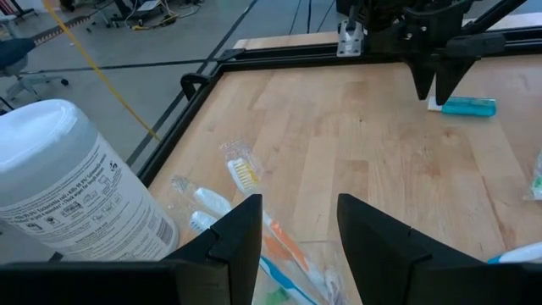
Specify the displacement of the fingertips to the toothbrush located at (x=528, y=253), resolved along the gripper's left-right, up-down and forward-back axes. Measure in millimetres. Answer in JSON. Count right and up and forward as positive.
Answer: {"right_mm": 245, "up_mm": -131, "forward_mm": 127}
